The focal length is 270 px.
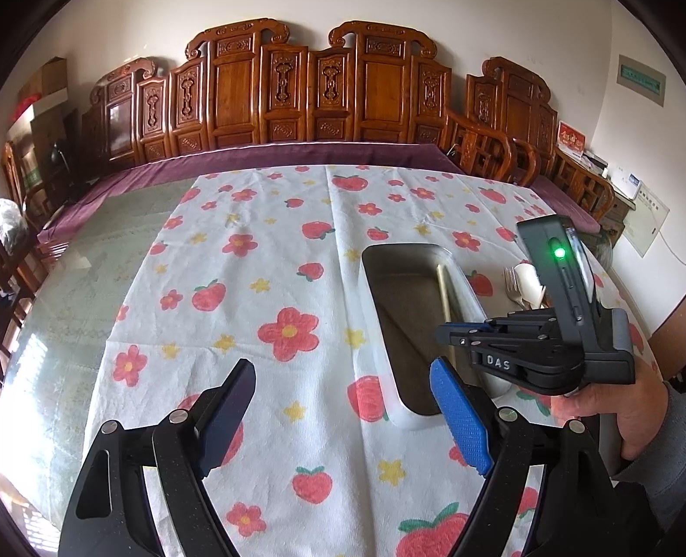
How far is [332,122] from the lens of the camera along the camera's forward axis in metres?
1.098

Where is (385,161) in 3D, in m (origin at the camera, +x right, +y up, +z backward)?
(0.160, 0.447, -0.947)

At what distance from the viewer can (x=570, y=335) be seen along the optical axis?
109 millimetres

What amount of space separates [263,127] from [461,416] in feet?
4.309

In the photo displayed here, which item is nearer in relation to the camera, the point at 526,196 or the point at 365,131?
the point at 526,196

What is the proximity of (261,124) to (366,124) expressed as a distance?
1.621 ft

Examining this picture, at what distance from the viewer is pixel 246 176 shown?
0.576 m

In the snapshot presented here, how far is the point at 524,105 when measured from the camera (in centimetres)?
102.5

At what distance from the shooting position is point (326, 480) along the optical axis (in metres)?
0.183

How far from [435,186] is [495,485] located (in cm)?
63.4

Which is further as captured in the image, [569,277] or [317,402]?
[317,402]

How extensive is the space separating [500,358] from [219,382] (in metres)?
0.256

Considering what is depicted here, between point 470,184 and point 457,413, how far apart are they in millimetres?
691

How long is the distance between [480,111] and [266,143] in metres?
1.116

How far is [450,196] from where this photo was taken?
0.557 metres

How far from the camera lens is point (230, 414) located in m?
0.085

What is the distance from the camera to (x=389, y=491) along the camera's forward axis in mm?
177

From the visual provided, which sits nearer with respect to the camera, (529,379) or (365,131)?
(529,379)

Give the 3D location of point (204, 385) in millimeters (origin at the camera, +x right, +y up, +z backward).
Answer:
(-145, -110, -236)

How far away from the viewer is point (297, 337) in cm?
28.8

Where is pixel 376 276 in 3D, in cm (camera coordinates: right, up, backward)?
(4.4, 0.3, -34.8)

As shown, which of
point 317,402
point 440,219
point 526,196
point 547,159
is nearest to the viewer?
point 317,402

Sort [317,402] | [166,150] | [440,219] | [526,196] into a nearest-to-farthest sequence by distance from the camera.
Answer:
[317,402] < [440,219] < [526,196] < [166,150]
